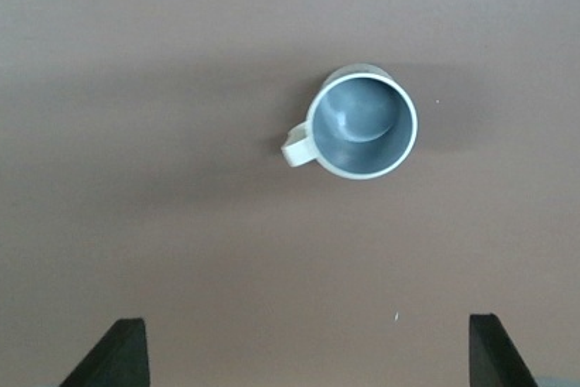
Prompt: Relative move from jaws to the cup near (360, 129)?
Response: 1.1 inches to the right, 0.6 inches up and 13.7 inches forward.

